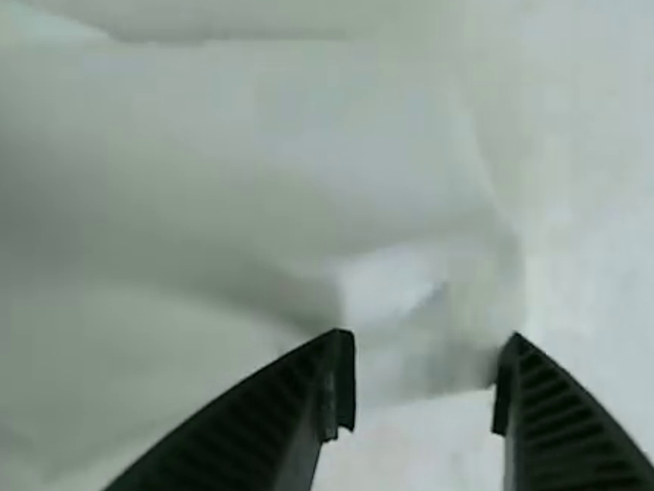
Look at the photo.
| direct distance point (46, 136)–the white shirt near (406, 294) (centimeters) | 6.8 |
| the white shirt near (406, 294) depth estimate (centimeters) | 12.7 |
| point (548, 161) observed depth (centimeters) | 11.3 |
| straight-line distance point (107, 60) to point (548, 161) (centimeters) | 7.4 |
